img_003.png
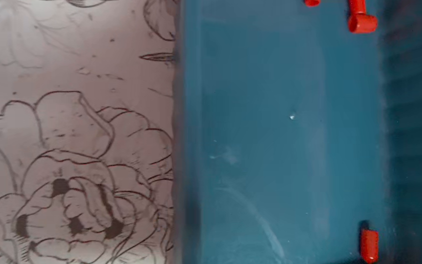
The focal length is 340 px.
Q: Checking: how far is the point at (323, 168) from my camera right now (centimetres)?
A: It's 19.3 cm away.
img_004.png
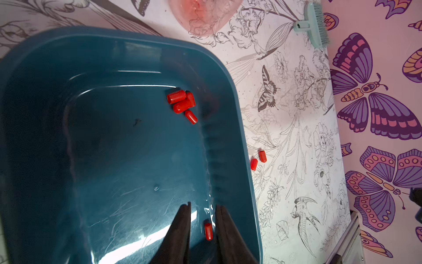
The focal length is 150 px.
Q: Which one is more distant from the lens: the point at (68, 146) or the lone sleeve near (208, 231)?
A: The lone sleeve near (208, 231), I'd say.
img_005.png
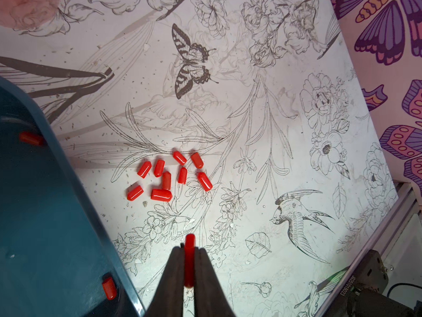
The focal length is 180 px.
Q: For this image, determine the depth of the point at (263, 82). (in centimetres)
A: 28.6 cm or so.
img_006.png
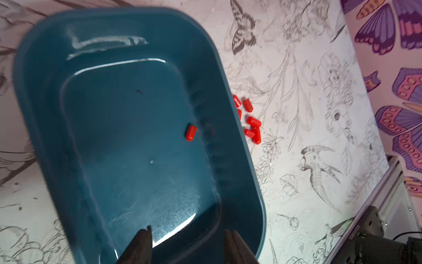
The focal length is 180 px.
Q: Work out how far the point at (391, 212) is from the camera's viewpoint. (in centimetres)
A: The point at (391, 212) sits about 51.4 cm away.
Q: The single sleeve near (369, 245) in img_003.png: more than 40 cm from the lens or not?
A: no
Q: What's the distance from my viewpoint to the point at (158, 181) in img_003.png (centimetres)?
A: It's roughly 16.5 cm from the lens.
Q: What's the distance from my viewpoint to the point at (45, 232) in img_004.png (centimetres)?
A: Roughly 11.4 cm.
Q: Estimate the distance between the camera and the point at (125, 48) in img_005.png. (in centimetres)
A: 18.9 cm or so.
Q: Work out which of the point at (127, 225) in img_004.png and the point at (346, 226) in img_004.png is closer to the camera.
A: It's the point at (127, 225) in img_004.png.
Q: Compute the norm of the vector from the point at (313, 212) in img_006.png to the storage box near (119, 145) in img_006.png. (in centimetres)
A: approx 34.8 cm
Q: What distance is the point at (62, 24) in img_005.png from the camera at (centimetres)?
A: The camera is 16.0 cm from the point at (62, 24) in img_005.png.
